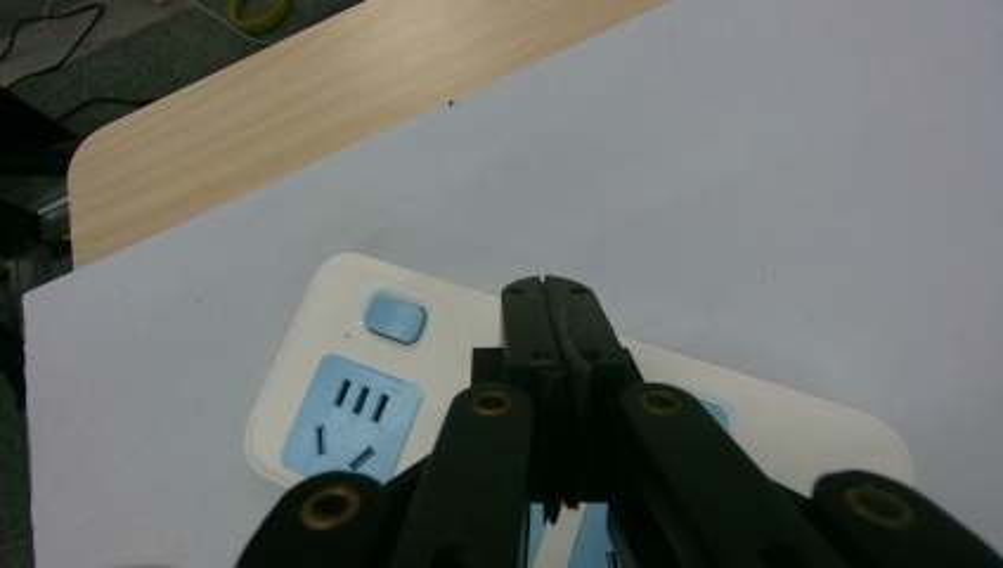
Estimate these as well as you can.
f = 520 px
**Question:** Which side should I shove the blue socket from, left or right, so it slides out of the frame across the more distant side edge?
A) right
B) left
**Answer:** B

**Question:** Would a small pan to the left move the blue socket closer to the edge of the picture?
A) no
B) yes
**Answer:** A

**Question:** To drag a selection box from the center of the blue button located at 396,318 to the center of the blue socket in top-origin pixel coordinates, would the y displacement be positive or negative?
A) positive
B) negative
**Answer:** A

